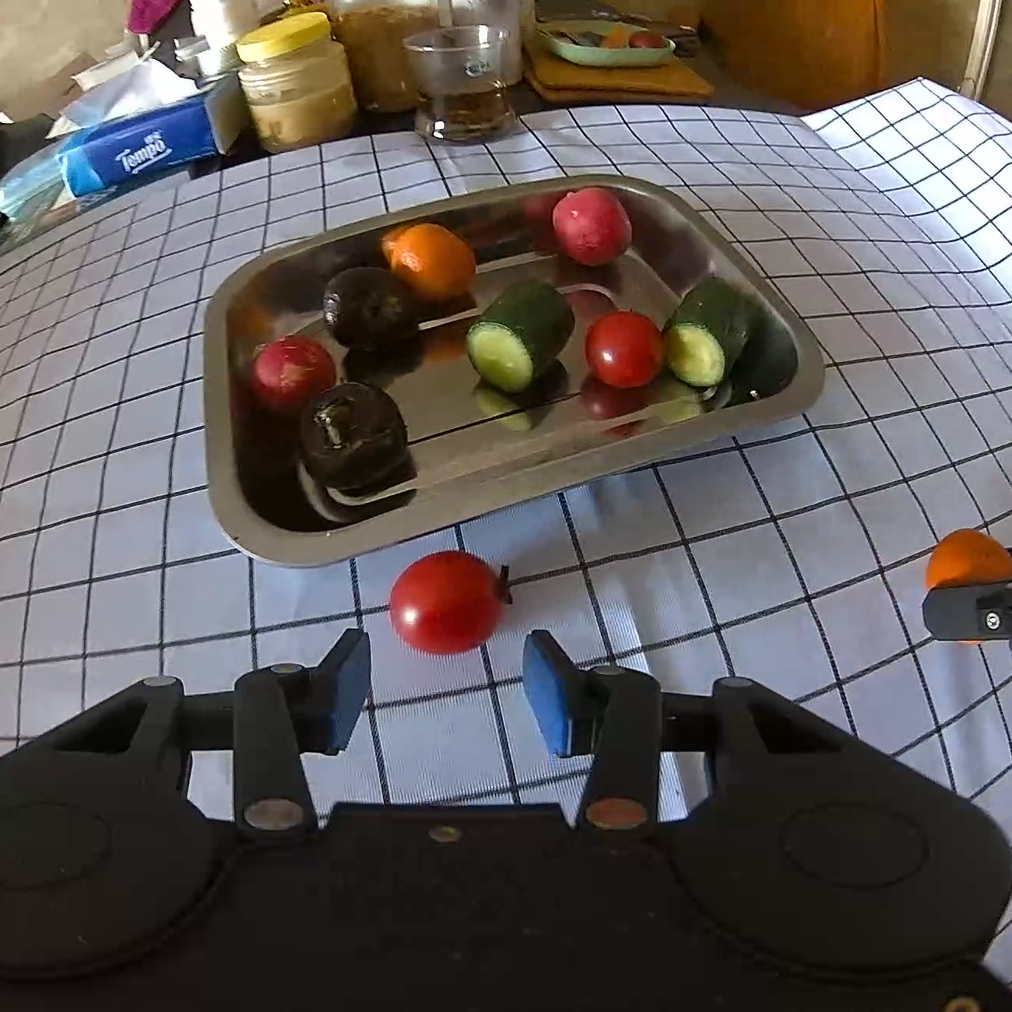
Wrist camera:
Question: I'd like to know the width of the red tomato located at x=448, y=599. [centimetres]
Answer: roughly 3.6 centimetres

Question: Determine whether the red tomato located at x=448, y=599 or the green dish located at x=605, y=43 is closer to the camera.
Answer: the red tomato

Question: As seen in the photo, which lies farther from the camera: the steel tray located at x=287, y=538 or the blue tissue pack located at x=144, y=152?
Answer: the blue tissue pack

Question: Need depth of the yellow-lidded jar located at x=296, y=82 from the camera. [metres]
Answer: roughly 0.347 metres

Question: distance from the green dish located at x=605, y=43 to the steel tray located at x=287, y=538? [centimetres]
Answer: roughly 55.3 centimetres

